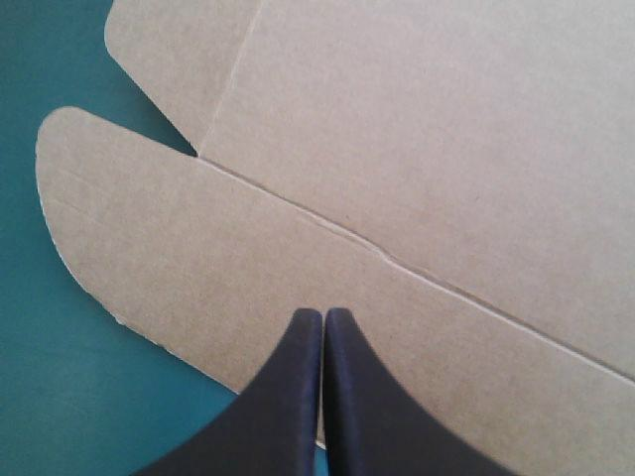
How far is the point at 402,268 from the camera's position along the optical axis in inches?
8.63

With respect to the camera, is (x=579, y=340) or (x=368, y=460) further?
(x=579, y=340)

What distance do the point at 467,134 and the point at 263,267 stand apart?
0.113m

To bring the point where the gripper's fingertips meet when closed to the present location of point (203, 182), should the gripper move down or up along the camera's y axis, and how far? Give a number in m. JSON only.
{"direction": "up", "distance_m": 0.048}

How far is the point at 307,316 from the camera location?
0.367ft

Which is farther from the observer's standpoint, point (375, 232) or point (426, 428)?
point (375, 232)

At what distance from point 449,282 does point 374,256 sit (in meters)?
0.035

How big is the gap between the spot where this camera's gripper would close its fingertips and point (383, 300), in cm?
10.0

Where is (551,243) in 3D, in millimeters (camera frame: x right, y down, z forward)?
(102, 12, 215)

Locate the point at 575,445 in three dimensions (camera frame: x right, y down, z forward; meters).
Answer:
(0.105, 0.093, 0.199)

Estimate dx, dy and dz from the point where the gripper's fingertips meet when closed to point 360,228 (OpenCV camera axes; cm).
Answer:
(1.9, -2.6, 10.3)

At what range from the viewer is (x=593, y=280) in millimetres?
210

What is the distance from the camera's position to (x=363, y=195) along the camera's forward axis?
22.8cm

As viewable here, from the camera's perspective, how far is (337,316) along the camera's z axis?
0.112 metres

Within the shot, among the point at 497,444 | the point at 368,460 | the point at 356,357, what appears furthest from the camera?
the point at 497,444

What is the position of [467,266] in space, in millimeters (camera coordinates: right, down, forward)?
(67, 23, 217)

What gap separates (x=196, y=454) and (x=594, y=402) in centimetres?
19.5

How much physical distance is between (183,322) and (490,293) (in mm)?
139

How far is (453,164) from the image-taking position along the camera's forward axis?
226 mm

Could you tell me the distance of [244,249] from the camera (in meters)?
0.230

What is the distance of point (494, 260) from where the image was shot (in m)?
0.216

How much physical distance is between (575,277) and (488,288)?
0.120 feet

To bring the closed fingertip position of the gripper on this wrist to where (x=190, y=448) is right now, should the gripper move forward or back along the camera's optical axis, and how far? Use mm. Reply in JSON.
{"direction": "back", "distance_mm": 58}

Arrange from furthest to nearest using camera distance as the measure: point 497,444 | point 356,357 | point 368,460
1. point 497,444
2. point 356,357
3. point 368,460

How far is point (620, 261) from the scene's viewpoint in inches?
8.28

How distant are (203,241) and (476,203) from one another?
127mm
